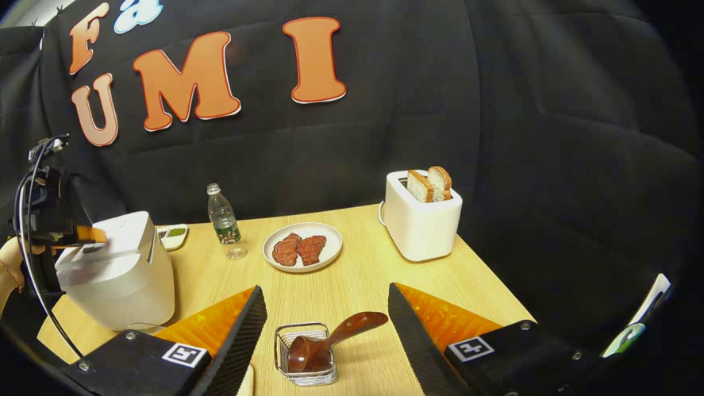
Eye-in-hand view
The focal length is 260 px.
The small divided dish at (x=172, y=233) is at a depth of 70.9 cm.
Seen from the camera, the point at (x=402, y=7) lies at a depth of 57.5 cm.
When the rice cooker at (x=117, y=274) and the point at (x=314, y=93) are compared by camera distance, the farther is the point at (x=314, y=93).
